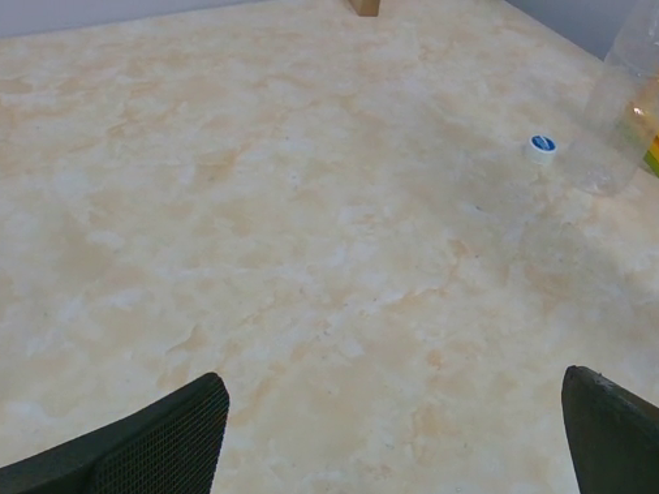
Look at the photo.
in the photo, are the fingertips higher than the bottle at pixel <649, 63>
No.
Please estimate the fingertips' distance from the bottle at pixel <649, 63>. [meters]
0.428 m.
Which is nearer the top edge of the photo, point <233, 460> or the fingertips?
The fingertips.
